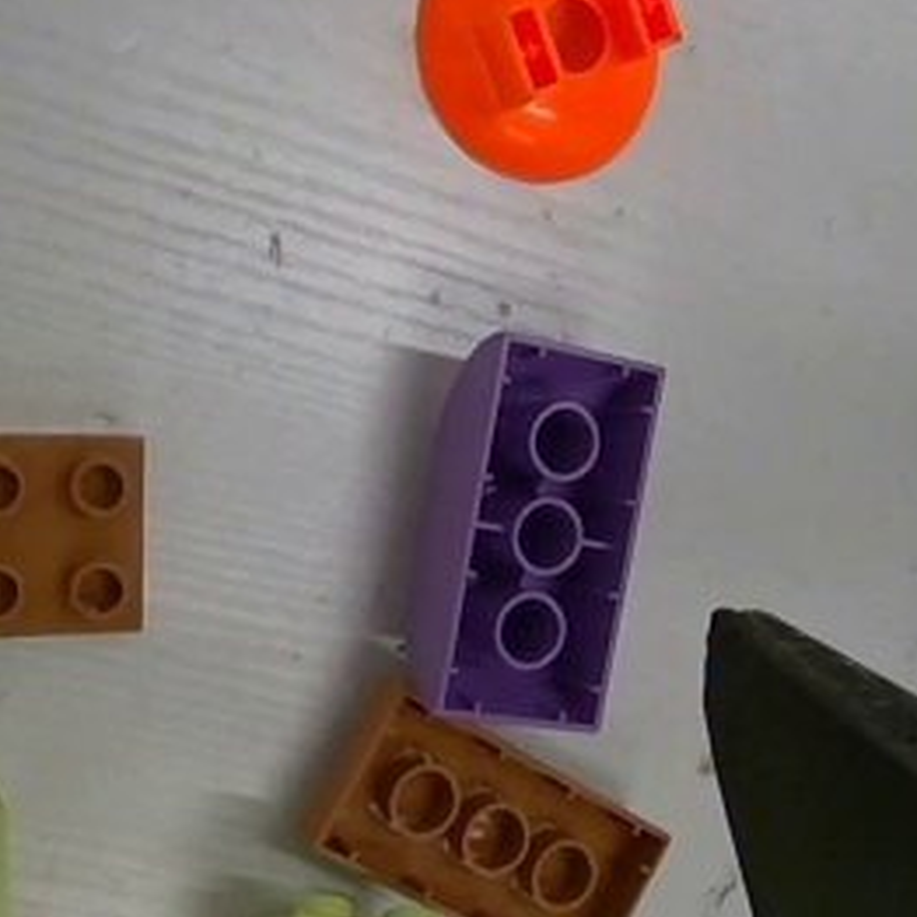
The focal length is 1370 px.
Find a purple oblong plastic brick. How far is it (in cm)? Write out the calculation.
Position in the image: (547, 421)
Edge pixels: (493, 720), (562, 349)
Size in the image = √((562 - 493)² + (720 - 349)²) = 377 px
True size ≈ 6.3 cm
Depth = focal length · true size / size in the image = 1370 · 6.3 / 377 = 22.9 cm
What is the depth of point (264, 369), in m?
0.232
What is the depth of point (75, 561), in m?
0.214
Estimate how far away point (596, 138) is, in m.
0.244
